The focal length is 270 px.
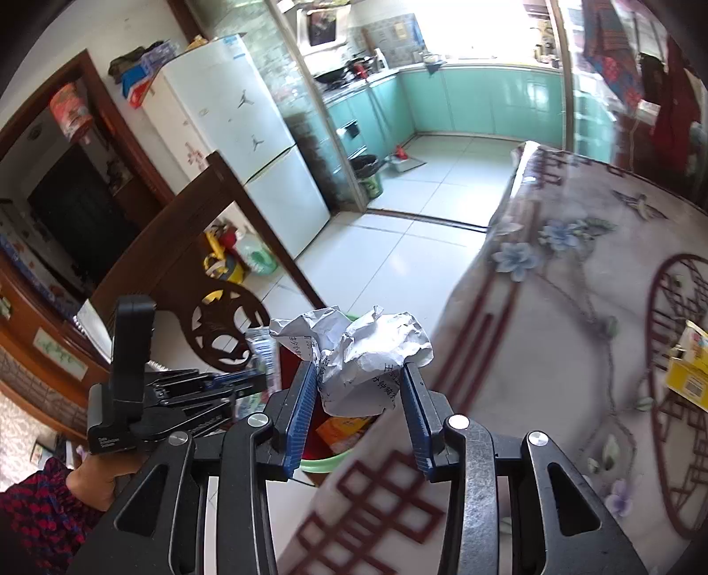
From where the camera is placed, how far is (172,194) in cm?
142.0

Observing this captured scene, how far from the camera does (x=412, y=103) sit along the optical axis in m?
2.120

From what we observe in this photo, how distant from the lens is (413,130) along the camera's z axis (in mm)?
2325

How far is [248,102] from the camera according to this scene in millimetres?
1081

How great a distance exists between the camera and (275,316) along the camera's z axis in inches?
57.84

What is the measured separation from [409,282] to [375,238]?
1.379ft

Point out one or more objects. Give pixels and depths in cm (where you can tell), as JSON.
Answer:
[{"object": "table", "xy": [553, 332], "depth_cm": 22.4}, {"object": "yellow box", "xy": [688, 372]}, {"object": "paper ball", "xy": [359, 354], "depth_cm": 11.3}, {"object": "bin", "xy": [323, 462], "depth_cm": 28.6}]

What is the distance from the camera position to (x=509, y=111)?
5.410 feet

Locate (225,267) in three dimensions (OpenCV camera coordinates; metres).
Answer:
(-0.873, -0.211, 1.689)

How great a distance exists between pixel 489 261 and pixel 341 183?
1.600 metres

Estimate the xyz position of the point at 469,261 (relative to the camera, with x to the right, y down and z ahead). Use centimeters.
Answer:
(56.4, -18.2, 125.1)

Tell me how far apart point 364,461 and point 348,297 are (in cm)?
116.8

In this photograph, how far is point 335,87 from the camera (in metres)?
1.763

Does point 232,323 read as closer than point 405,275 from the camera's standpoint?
Yes

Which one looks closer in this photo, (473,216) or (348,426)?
(348,426)

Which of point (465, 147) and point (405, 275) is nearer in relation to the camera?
point (405, 275)

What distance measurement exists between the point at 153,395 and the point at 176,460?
16.0cm

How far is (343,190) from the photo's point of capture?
5.749ft
